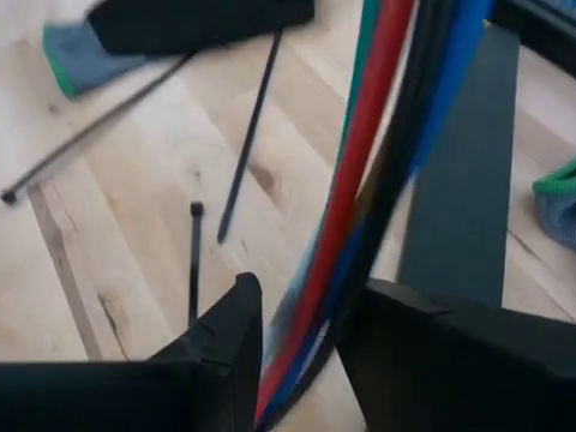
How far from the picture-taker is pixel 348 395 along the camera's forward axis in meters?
0.187

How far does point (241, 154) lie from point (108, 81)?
131 millimetres

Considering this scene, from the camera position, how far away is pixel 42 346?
0.198 m

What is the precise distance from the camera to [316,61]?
296 millimetres

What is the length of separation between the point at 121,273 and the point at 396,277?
155 millimetres

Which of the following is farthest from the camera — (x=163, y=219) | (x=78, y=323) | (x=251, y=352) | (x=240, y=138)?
(x=240, y=138)

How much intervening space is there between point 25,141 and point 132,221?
116mm

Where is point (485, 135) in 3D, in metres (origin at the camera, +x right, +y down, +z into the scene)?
(0.122, -0.050, 0.250)

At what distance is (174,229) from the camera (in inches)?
9.08

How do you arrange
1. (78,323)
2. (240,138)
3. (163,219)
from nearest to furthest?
(78,323)
(163,219)
(240,138)

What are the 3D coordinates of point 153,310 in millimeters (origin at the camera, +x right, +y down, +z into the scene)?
(-75, 52, 208)

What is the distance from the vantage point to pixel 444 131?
0.253 meters

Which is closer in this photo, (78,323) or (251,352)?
(251,352)

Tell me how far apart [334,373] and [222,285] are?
7.4 cm

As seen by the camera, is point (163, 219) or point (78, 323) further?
point (163, 219)

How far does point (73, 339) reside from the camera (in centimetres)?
20.0

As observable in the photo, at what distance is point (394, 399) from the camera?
0.072 m

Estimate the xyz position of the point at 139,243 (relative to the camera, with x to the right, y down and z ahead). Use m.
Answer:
(-0.090, 0.016, 0.227)

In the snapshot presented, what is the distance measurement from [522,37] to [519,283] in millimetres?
192

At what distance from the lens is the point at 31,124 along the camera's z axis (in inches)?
10.79

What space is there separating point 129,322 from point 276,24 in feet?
0.798

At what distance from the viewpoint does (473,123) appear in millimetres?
255
